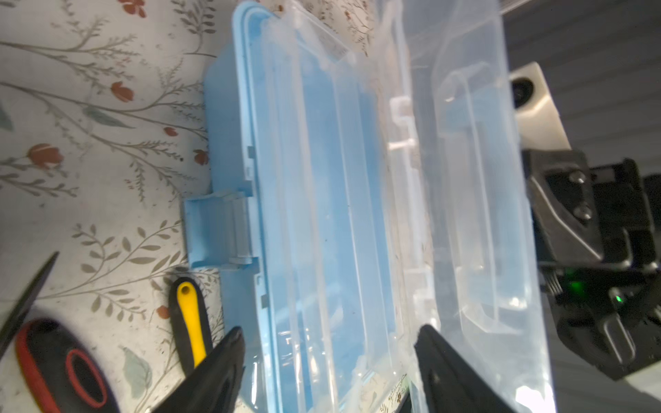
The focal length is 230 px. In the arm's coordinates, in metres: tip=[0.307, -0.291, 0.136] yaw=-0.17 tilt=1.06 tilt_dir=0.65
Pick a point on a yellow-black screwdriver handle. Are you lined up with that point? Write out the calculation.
Yellow-black screwdriver handle: at (189, 319)
Spot straight below the gripper: (207, 310)
Error right in the image: about -0.012 m
Error up in the image: about -0.003 m
Image right, in the arm's axes = (cos(yaw), sin(yaw)) = (cos(-0.17), sin(-0.17)) = (0.986, -0.169)
Image up, in the arm's axes = (-sin(yaw), cos(yaw)) = (0.169, 0.986)
Move = error right * image right + error up * image up = -0.012 * (0.986, -0.169) + (-0.003) * (0.169, 0.986) = (-0.012, -0.001) m
New position = tip + move = (0.307, -0.291) + (-0.012, -0.001) = (0.295, -0.292) m
Length of the move = sqrt((-0.012)^2 + (-0.001)^2) = 0.012 m
Lined up (within 0.02 m)? 0.012 < 0.02, so yes
